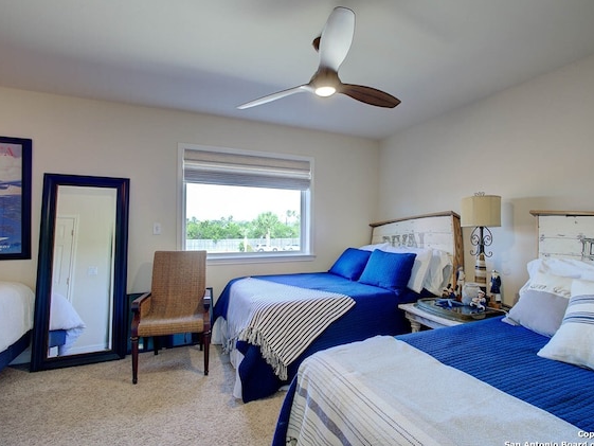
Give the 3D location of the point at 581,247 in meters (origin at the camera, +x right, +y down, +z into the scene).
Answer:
(1.93, 0.16, 2.01)

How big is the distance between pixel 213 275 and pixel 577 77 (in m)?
3.57

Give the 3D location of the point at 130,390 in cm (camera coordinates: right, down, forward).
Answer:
(-122, 123, 231)

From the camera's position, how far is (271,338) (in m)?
2.15

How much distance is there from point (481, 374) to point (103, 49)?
9.42ft

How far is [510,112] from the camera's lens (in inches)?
100

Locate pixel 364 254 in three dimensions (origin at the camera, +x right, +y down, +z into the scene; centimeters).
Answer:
(77, 36, 344)

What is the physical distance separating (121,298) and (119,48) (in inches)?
83.0

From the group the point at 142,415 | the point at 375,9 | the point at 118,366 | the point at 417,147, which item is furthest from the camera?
the point at 417,147

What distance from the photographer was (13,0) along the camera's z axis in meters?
1.72

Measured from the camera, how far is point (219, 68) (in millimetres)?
2389

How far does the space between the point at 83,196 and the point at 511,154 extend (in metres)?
3.87

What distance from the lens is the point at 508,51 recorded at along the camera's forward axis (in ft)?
6.70

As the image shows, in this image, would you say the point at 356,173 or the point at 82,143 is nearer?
the point at 82,143

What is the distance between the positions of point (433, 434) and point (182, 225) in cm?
302

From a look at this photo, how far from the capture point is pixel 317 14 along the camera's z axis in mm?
1754

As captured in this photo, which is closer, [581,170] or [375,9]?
[375,9]

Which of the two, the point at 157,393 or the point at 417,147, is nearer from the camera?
the point at 157,393

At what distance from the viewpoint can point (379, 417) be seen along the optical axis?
0.91 m

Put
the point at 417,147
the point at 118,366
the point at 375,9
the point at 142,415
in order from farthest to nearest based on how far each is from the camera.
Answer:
1. the point at 417,147
2. the point at 118,366
3. the point at 142,415
4. the point at 375,9

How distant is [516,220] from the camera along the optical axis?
2509mm

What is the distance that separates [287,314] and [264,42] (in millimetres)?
1867

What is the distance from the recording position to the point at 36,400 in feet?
7.16
